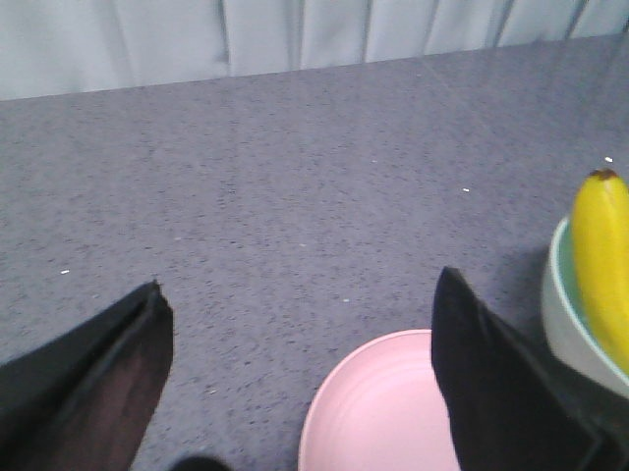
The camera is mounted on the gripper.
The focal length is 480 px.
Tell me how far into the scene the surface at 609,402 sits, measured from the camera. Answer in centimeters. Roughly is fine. approx. 7cm
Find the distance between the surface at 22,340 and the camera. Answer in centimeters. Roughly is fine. approx. 36cm
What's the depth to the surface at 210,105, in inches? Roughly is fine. approx. 23in
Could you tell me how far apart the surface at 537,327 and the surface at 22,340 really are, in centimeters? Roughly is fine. approx. 40cm
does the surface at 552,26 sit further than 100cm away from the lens no
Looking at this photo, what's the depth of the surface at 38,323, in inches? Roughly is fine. approx. 15in
